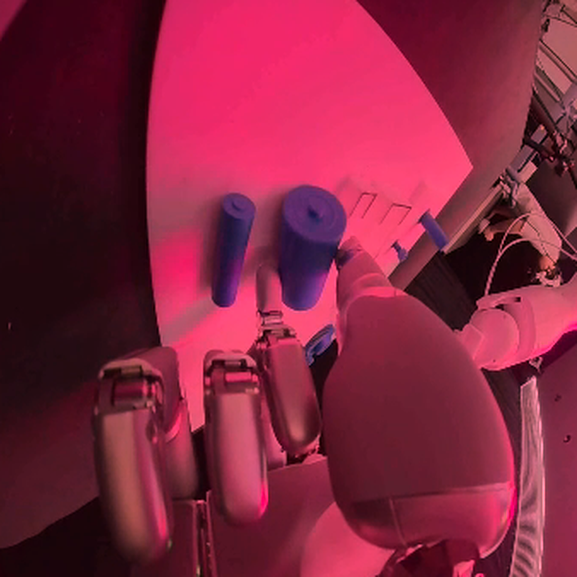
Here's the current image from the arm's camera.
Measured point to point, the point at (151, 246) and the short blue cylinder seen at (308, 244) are 7 centimetres apart.
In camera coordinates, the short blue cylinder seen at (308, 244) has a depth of 11 centimetres.
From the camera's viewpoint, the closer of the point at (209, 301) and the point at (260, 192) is the point at (260, 192).
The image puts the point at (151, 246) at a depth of 9 centimetres.
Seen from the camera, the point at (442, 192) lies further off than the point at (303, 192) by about 13 centimetres.
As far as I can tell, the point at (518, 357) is 26 centimetres from the camera.
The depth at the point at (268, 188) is 11 centimetres.
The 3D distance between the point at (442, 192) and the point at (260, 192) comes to 25 centimetres.
